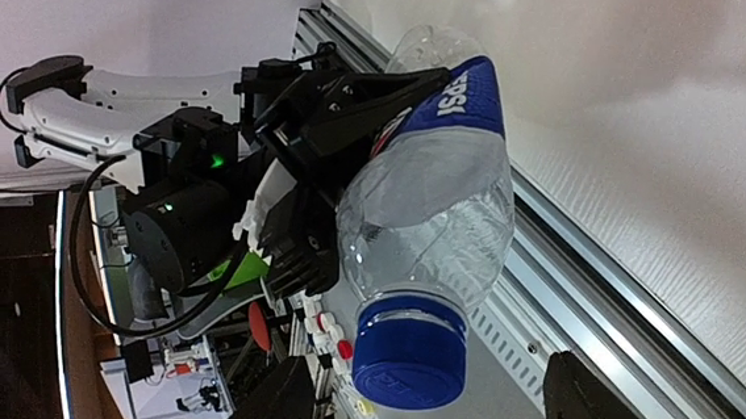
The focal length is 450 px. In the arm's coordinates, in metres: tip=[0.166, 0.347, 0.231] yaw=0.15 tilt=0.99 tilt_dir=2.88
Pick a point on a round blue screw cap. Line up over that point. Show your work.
Round blue screw cap: at (411, 352)
Where the gripper would land: (732, 210)
Error right in the image ~ -0.011 m
Error up in the image ~ 0.001 m
Image right, in the arm's axes = (cos(yaw), sin(yaw)) = (cos(0.15), sin(0.15)) = (0.989, 0.149)
Image up, in the arm's axes = (-sin(yaw), cos(yaw)) = (-0.149, 0.989)
Move = error right * image right + error up * image up = -0.011 * (0.989, 0.149) + 0.001 * (-0.149, 0.989) = (-0.011, -0.001) m
Goal = tip + move = (0.166, 0.347) + (-0.011, -0.001) = (0.155, 0.346) m
Length of the move = sqrt((-0.011)**2 + (-0.001)**2) = 0.011 m
Lined up to begin with (within 0.02 m)? 0.011 < 0.02, so yes
